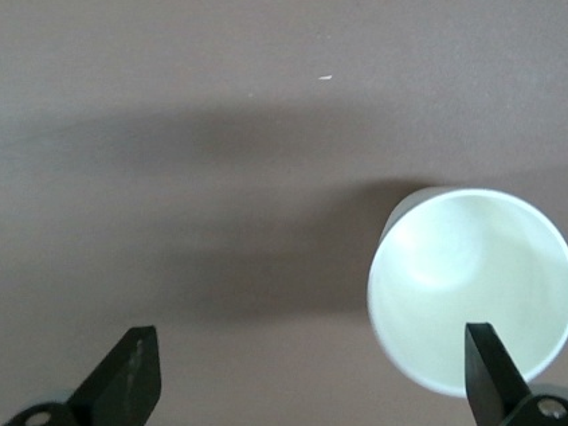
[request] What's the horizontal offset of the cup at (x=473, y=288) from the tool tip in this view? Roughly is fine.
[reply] 8 cm right.
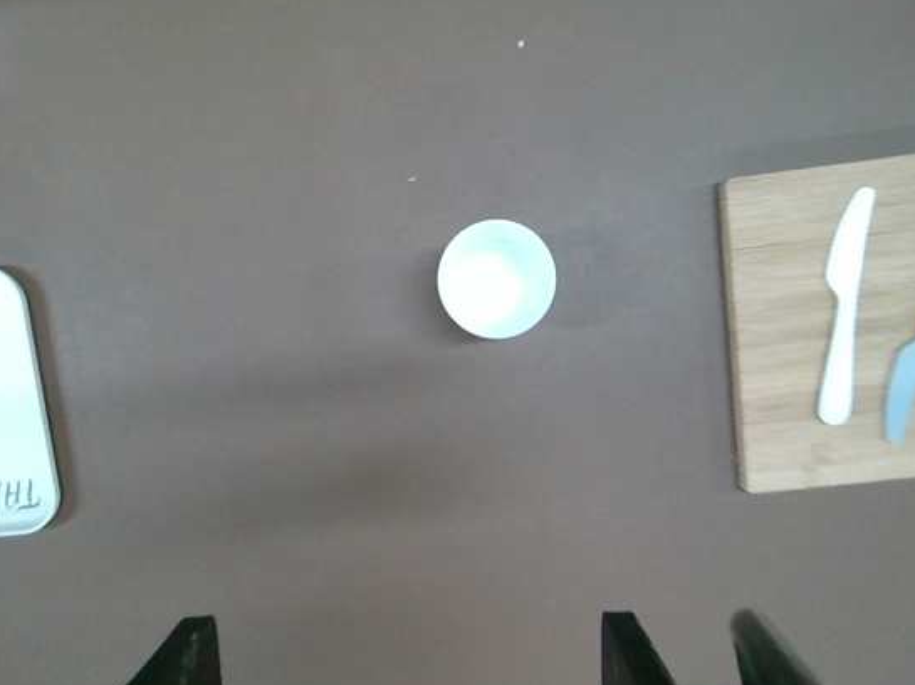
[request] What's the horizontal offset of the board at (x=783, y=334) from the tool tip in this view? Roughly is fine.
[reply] 26 cm right.
